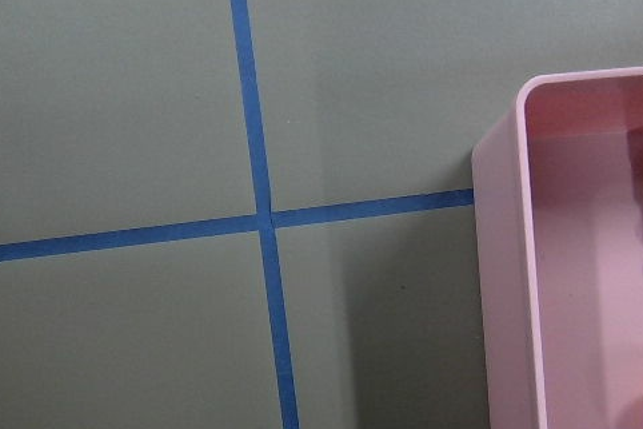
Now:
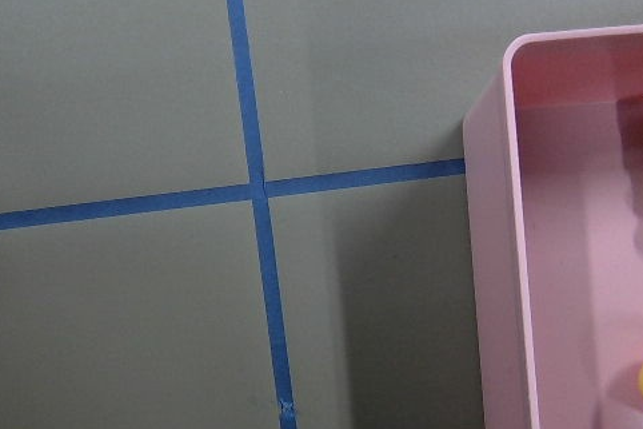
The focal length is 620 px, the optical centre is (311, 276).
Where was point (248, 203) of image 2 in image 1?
[255, 234]
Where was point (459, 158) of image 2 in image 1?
[468, 189]
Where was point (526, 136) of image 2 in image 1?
[535, 167]
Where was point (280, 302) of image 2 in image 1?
[287, 334]
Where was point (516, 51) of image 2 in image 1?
[529, 93]
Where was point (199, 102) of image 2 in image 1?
[206, 132]
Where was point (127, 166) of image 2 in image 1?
[133, 196]
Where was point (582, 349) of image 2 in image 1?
[591, 381]
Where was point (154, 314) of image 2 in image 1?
[159, 346]
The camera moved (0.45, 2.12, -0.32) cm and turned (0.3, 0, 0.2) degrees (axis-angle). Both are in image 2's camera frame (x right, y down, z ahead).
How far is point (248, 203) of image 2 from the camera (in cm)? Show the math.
Match in image 1: (255, 234)
Lens distortion: small
Without the rotation = (255, 234) rotated by (-0.3, 0, -0.2) degrees = (255, 237)
Disparity in y = 237 - 203 = 34 px
Pixels from centre = 237 - 276 = -39 px
Depth = (focal length * move down - pixels from centre * move ahead) / disparity = (620 * 2.12 - (-39) * (-0.32)) / 34 = (1314.4 - 12.48) / 34 = 1301.92 / 34 = 38.3 cm
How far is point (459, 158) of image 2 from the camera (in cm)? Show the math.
Match in image 1: (468, 189)
Lens distortion: small
Without the rotation = (468, 189) rotated by (-0.3, 0, -0.2) degrees = (468, 192)
Disparity in y = 192 - 158 = 34 px
Pixels from centre = 192 - 276 = -84 px
Depth = (focal length * move down - pixels from centre * move ahead) / disparity = (620 * 2.12 - (-84) * (-0.32)) / 34 = (1314.4 - 26.88) / 34 = 1287.52 / 34 = 37.9 cm
